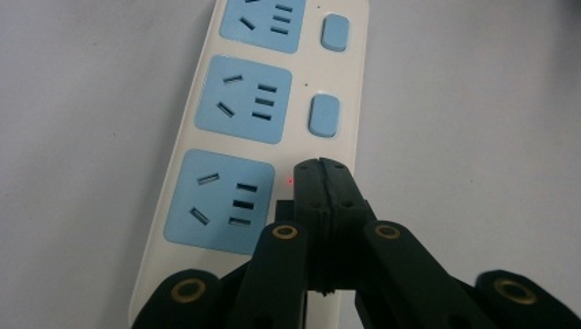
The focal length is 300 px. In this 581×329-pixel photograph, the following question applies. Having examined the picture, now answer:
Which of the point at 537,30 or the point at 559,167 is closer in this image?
the point at 559,167

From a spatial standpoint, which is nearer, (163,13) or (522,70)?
(163,13)

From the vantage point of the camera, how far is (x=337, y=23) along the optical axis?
0.137m

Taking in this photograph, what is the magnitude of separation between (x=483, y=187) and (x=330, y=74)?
0.352ft

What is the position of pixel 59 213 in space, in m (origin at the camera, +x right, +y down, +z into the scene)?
(-0.099, 0.021, 0.127)

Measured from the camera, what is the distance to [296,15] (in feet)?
0.444

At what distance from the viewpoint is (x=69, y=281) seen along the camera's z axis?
0.121m

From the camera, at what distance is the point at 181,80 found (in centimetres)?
15.1

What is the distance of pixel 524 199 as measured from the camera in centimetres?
16.5

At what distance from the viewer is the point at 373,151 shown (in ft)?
0.516

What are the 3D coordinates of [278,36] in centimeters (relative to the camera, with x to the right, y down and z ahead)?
(-0.5, -5.7, 13.1)

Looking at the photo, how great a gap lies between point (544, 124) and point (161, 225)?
22.0cm

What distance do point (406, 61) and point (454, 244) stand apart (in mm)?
106

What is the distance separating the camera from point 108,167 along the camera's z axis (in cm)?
13.4

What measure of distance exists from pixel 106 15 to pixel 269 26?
9.1 cm

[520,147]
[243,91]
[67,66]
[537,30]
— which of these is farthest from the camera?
[537,30]

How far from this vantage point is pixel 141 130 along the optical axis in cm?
14.1

